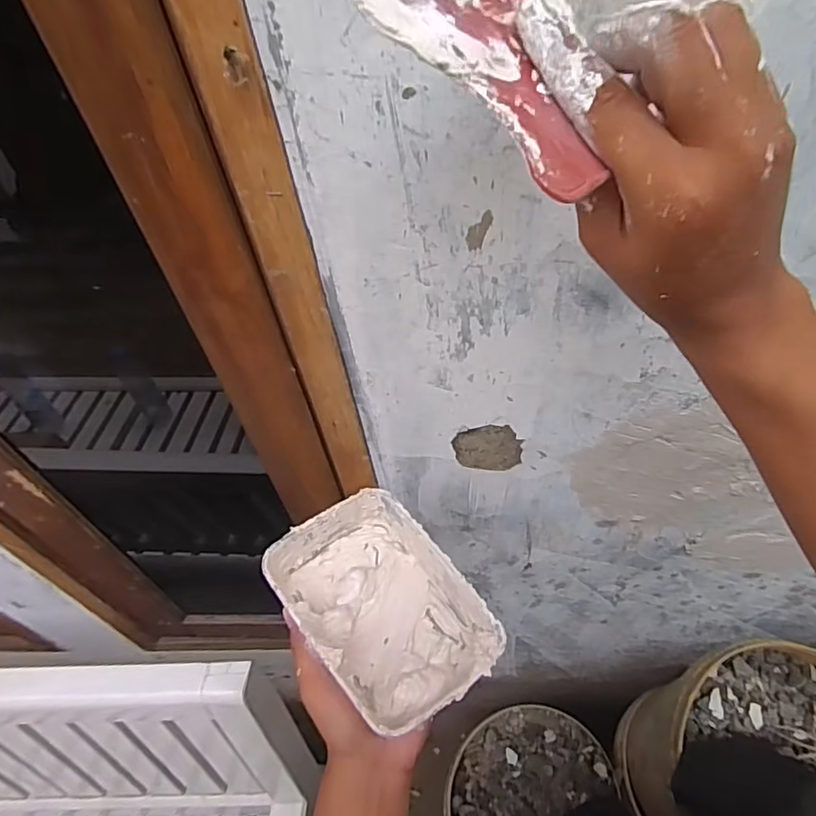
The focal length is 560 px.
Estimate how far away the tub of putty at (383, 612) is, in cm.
42.5
